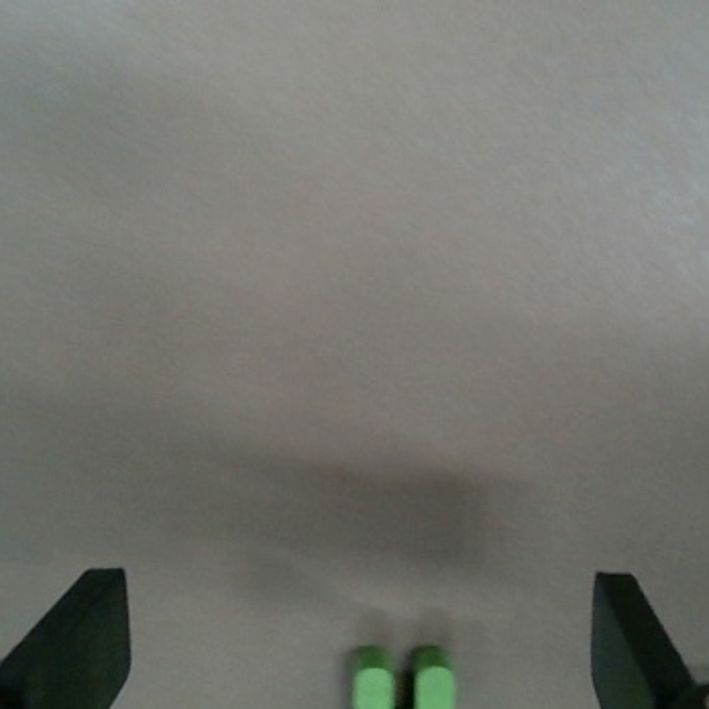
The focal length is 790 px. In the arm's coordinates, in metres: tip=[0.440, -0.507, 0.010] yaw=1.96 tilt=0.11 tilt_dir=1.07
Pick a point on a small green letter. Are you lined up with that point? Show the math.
Small green letter: at (404, 701)
Spot straight below the gripper: (359, 573)
Error right in the image ≈ 0.010 m
Error up in the image ≈ -0.033 m
Image right, in the arm's axes = (cos(yaw), sin(yaw)) = (cos(1.96), sin(1.96)) = (-0.379, 0.925)
Image up, in the arm's axes = (-sin(yaw), cos(yaw)) = (-0.925, -0.379)
Move = error right × image right + error up × image up = 0.010 × (-0.379, 0.925) + (-0.033) × (-0.925, -0.379) = (0.027, 0.022) m
Target = tip + move = (0.440, -0.507) + (0.027, 0.022) = (0.467, -0.485) m
Distance to move = √(0.027² + 0.022²) = 0.035 m
Lined up (within 0.02 m)? 0.035 ≥ 0.02, so no
